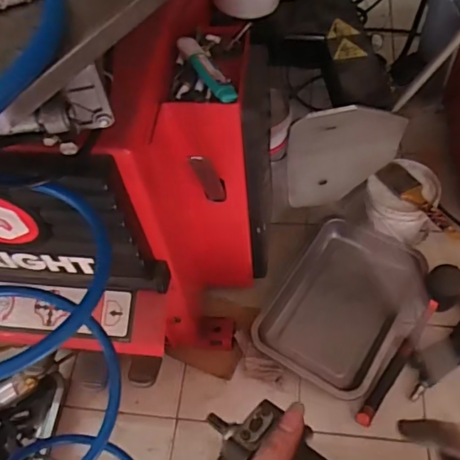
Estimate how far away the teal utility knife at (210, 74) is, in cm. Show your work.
Edge pixels: (180, 37), (232, 102)
True size across the line of sight ≈ 9.3 cm
Apparent size = √((232 - 180)² + (102 - 37)²) = 83 px
Focal length ≈ 510 px
Depth = focal length · true size / apparent size = 510 · 9.3 / 83 = 57.1 cm
